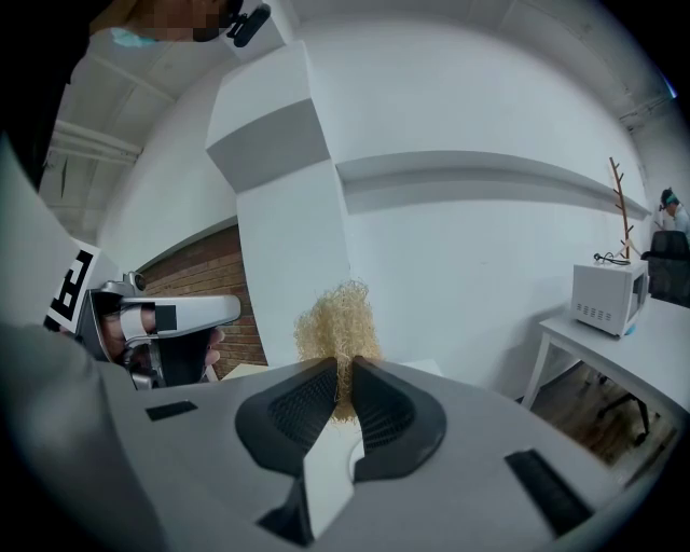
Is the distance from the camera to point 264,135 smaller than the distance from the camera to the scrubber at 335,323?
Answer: nope
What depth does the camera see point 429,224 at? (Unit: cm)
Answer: 55.9
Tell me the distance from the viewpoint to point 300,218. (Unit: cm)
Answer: 47.8
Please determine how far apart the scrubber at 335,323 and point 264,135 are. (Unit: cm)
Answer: 55.6
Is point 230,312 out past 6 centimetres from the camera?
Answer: yep
